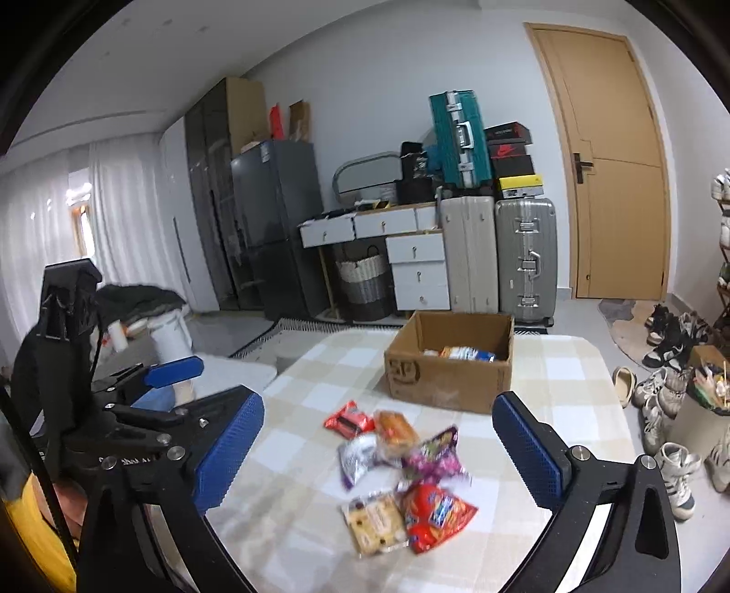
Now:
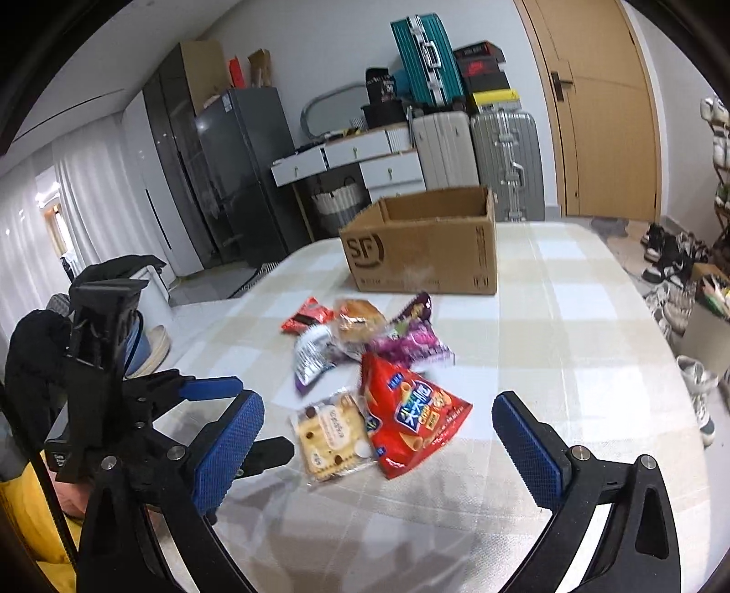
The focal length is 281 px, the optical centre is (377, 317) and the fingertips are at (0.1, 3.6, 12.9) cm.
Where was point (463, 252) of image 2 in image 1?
[485, 385]
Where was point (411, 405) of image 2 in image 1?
[440, 511]
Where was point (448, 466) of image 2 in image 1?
[459, 548]
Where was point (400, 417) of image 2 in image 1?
[432, 519]
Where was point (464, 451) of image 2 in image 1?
[470, 538]
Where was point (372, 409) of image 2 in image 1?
[413, 512]
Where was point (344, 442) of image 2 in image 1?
[386, 530]
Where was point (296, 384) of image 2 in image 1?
[343, 478]
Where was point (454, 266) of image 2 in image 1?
[476, 393]
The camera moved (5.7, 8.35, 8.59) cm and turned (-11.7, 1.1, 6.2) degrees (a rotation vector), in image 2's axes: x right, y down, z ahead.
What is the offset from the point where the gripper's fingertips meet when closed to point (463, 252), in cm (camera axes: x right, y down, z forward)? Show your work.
In image 1: (485, 385)
Lens distortion: too large to triangulate
Depth by eye ≈ 33.0 cm
Right of the camera ≈ 10.6 cm
Down from the camera ≈ -8.1 cm
From the fingertips = (right, down, depth) - fingertips = (10.6, -8.1, 33.0) - (0.1, 3.6, 12.9) = (10.5, -11.7, 20.1) cm
If I closed now, would that point be between the fingertips? no
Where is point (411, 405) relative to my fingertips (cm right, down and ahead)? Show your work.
In image 1: (440, 511)
Lens distortion: too large to triangulate
Depth by eye ≈ 19.8 cm
Right of the camera ≈ 2.5 cm
Down from the camera ≈ 6.5 cm
From the fingertips = (right, down, depth) - fingertips = (2.5, 6.5, 19.8) - (0.1, 3.6, 12.9) = (2.4, 2.9, 6.9) cm
If I closed now, would that point be between the fingertips? no
